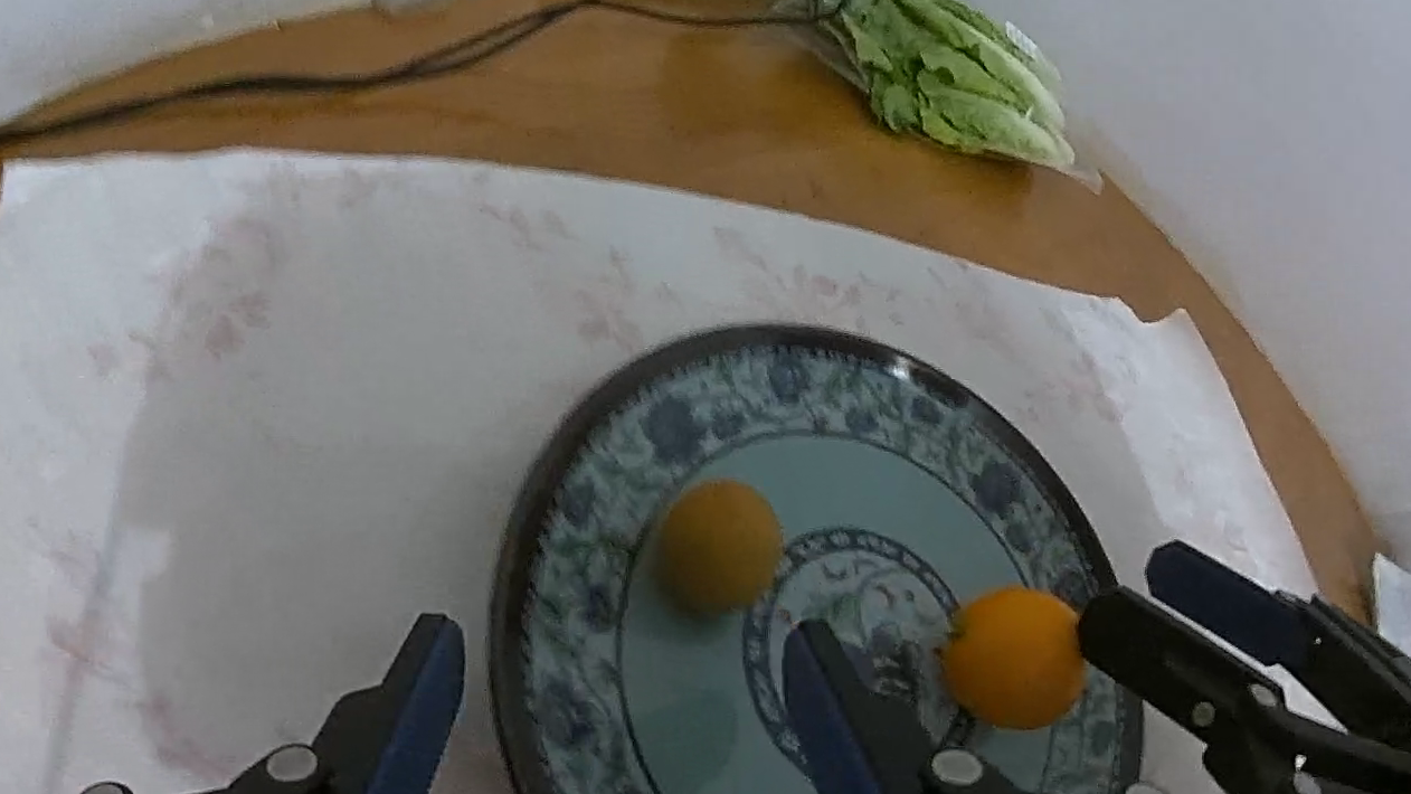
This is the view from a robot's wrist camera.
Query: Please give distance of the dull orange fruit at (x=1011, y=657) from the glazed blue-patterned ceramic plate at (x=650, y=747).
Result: Around 0.081 metres
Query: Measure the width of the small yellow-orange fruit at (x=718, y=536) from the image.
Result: Around 0.025 metres
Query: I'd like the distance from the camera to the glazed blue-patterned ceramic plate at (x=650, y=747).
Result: Around 0.120 metres
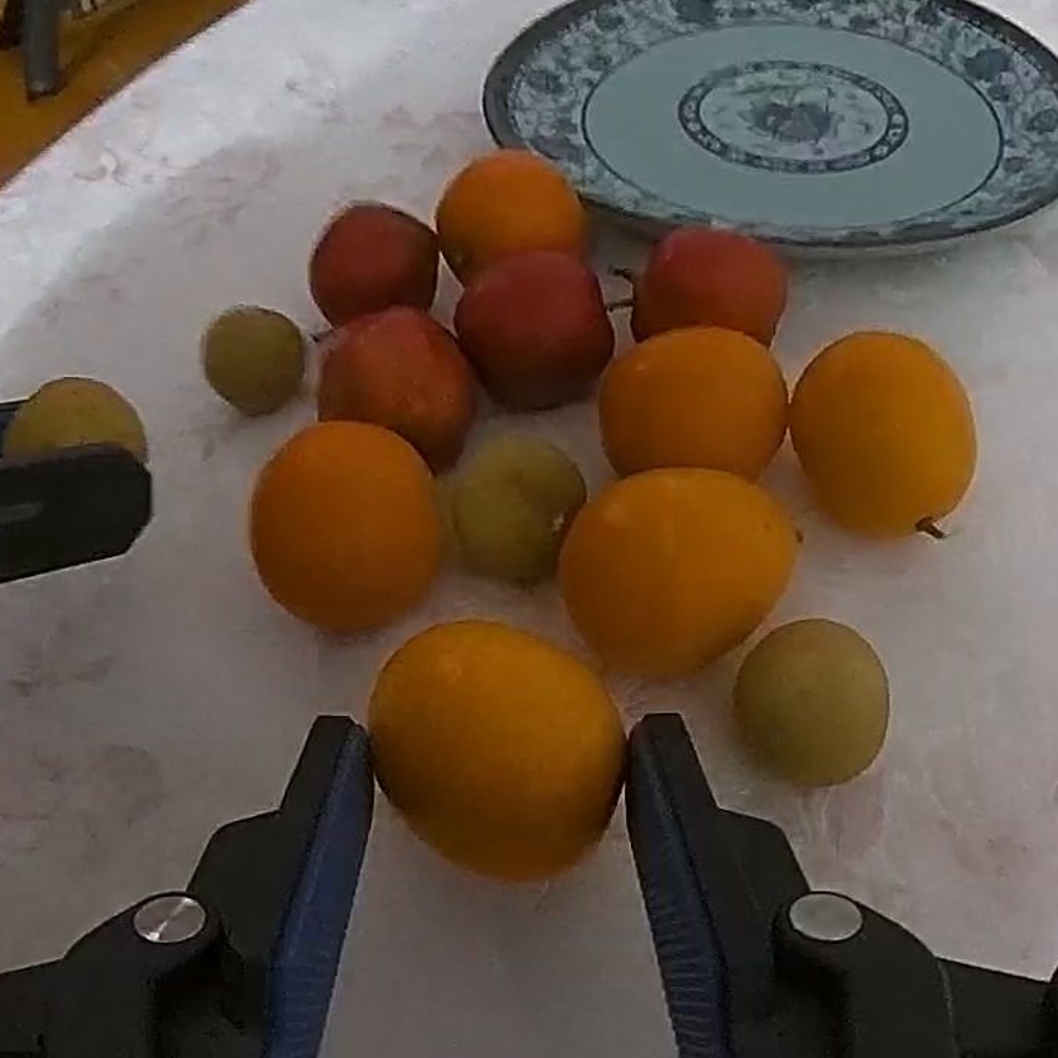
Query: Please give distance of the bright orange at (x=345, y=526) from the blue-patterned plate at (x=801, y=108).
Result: Around 0.191 metres
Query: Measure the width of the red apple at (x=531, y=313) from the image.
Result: Around 0.028 metres
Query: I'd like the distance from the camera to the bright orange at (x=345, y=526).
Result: Around 0.149 metres
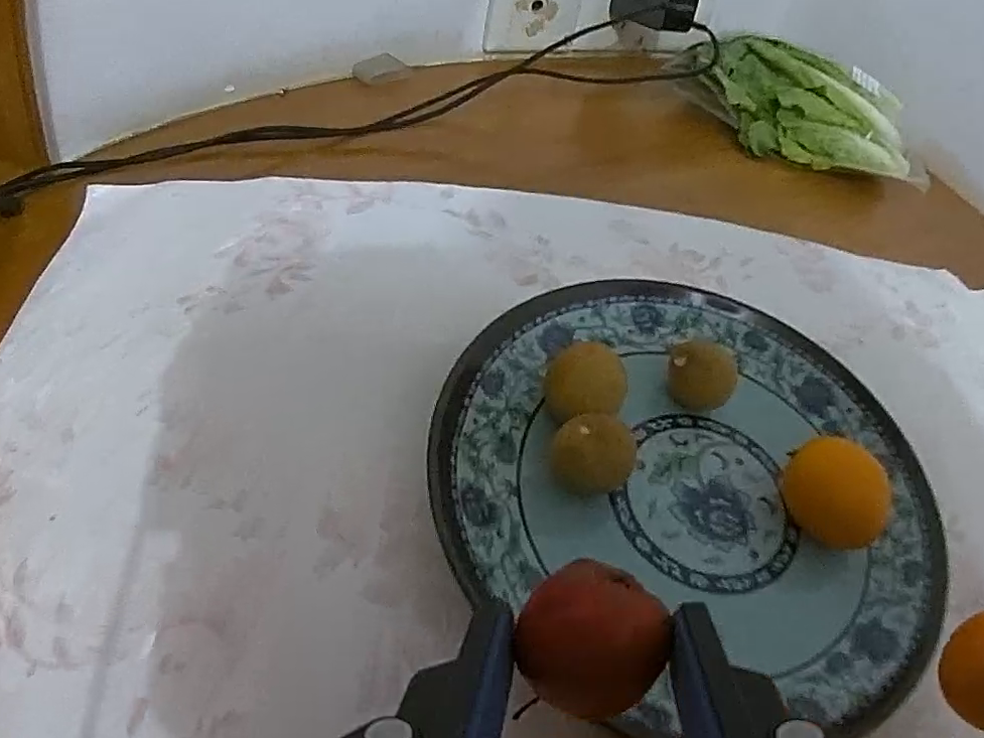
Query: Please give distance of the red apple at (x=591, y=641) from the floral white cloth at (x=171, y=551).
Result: Around 0.121 metres
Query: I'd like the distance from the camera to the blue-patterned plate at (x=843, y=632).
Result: Around 0.175 metres
